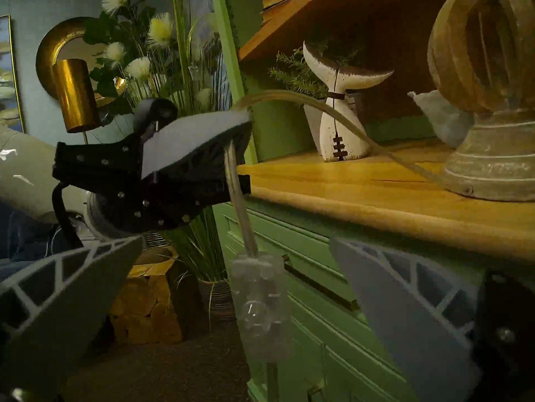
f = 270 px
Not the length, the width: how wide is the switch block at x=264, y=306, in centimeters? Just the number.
2.6
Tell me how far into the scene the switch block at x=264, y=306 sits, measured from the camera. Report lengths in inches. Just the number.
4.9
